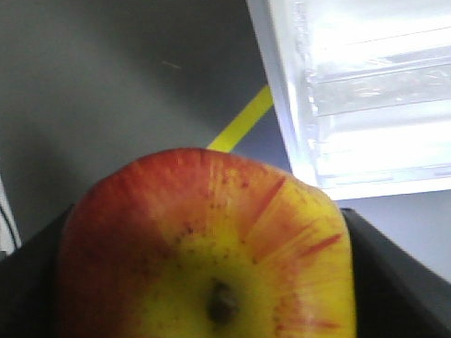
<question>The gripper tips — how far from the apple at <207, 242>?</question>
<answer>3.6 centimetres</answer>
